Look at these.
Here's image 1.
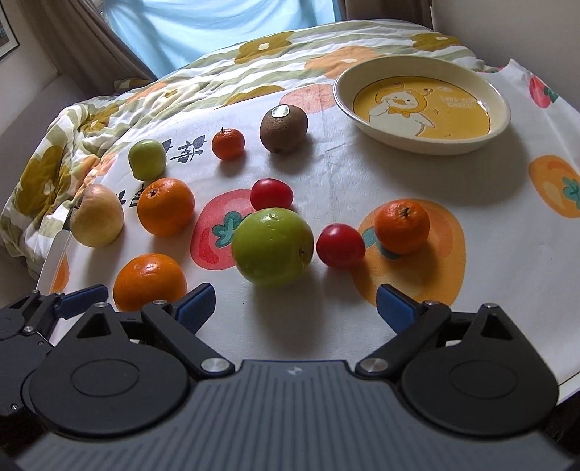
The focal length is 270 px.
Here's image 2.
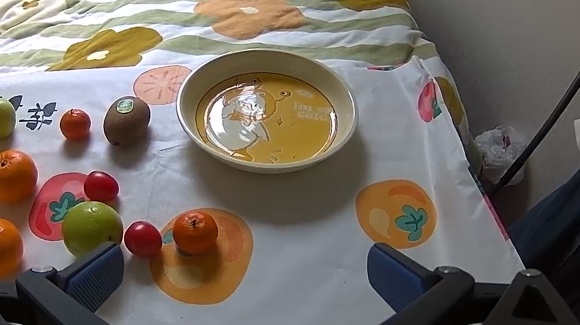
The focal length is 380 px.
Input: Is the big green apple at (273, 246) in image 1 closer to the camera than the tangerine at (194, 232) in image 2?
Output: Yes
